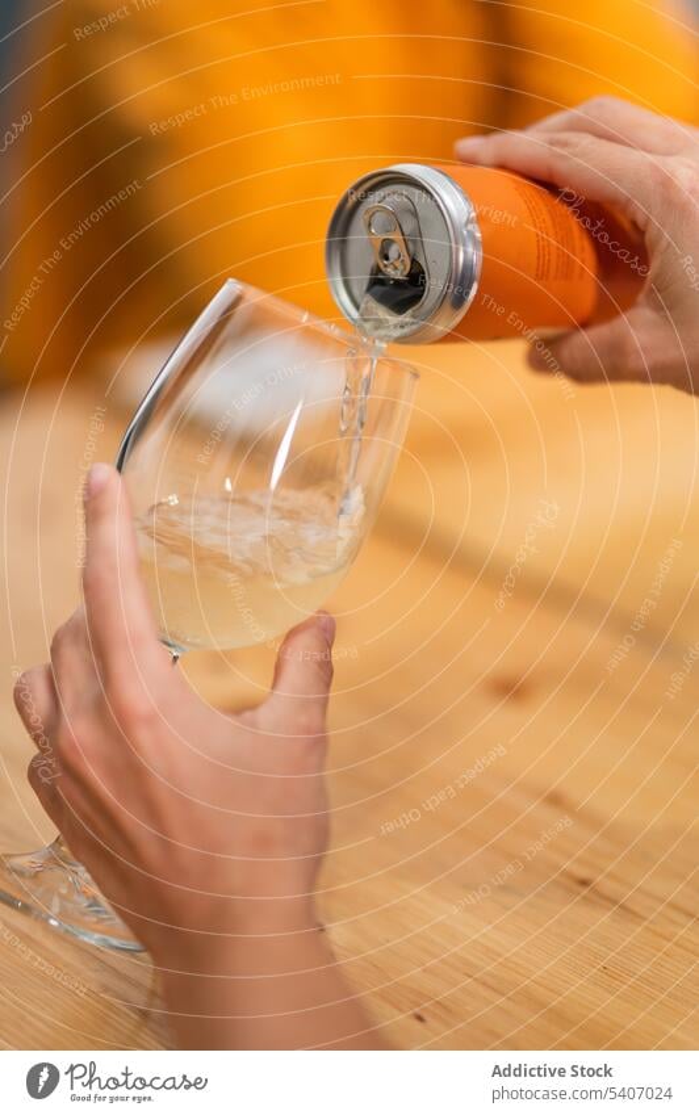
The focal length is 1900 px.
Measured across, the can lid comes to 5.5 cm.
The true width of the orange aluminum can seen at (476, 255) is 5.4 cm.
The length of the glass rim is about 6.4 cm.
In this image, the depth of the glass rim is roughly 55.5 cm.
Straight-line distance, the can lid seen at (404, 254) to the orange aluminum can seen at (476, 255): 2.4 cm.
